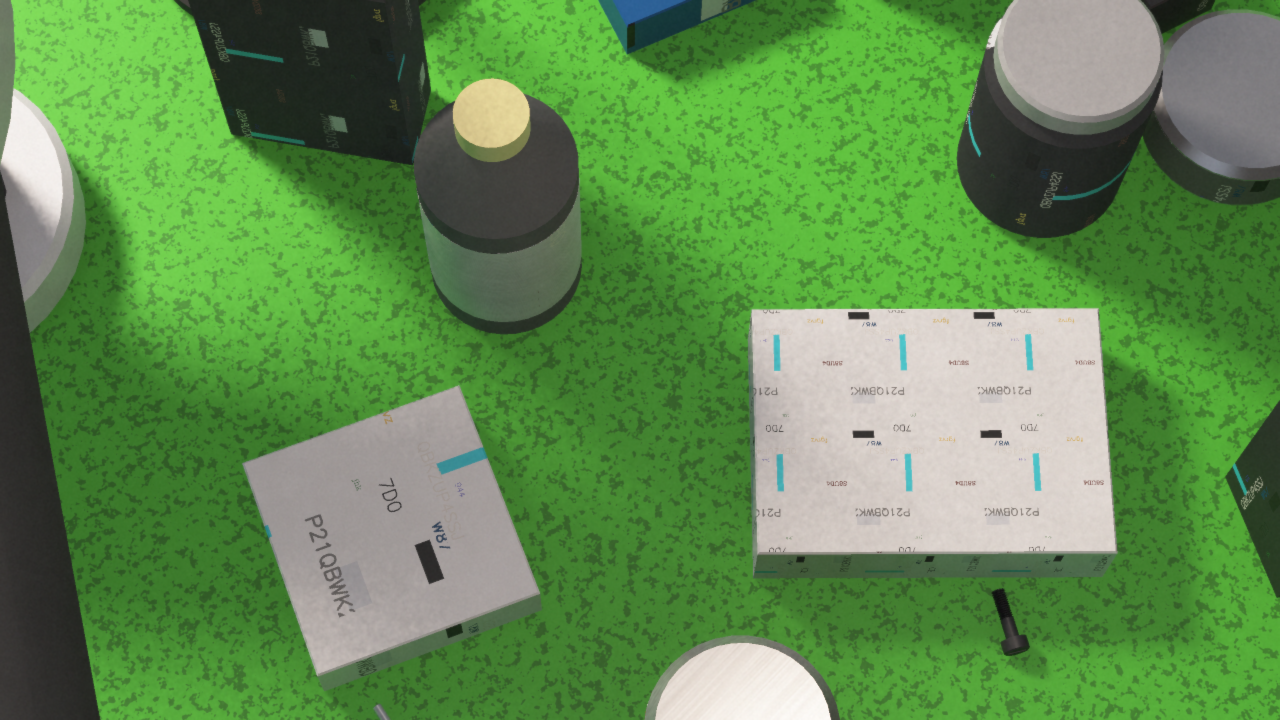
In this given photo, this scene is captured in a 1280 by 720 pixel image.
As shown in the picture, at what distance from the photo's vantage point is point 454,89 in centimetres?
116.5

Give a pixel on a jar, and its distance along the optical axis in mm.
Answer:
(1059, 112), 1033 mm

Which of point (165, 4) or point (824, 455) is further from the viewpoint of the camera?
point (165, 4)

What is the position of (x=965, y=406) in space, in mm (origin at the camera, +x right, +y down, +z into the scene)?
(137, 20, 1073)

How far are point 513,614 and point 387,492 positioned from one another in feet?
0.24

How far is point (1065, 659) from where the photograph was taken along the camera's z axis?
3.518 ft

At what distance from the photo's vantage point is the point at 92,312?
3.689 ft

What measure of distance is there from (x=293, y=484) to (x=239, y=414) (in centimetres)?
5.7

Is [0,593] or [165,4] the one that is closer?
[0,593]

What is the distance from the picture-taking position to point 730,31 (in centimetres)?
117.7

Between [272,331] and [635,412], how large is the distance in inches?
6.47

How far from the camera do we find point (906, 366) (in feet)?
3.54

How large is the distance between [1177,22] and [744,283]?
239mm

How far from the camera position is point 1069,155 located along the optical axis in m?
1.05

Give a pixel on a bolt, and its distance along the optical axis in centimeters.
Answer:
(1009,626), 106.8 centimeters

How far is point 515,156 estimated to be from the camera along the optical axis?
100.6cm

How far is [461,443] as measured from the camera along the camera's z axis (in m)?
1.07

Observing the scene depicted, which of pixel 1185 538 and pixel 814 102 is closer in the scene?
pixel 1185 538

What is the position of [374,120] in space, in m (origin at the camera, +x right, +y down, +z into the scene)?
(-0.116, -0.105, 1.113)
